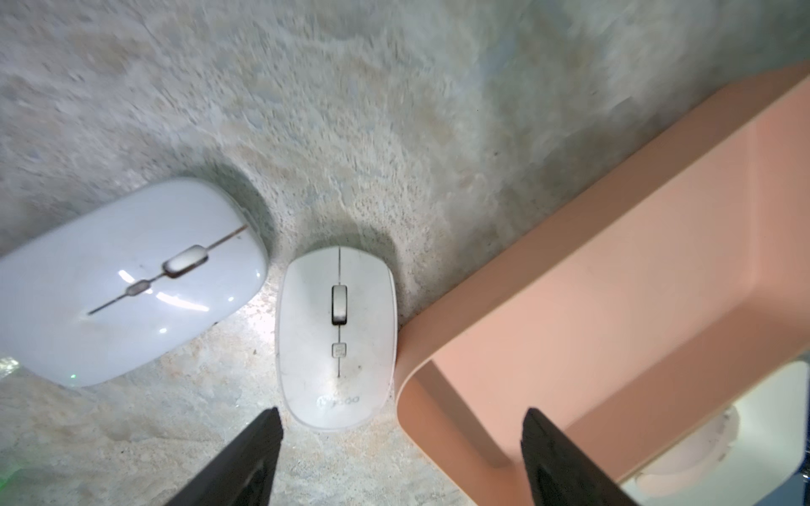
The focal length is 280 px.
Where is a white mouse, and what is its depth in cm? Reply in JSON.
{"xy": [336, 320], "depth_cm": 14.0}
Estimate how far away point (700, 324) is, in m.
0.23
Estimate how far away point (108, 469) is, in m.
0.16
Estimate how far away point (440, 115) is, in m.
0.14
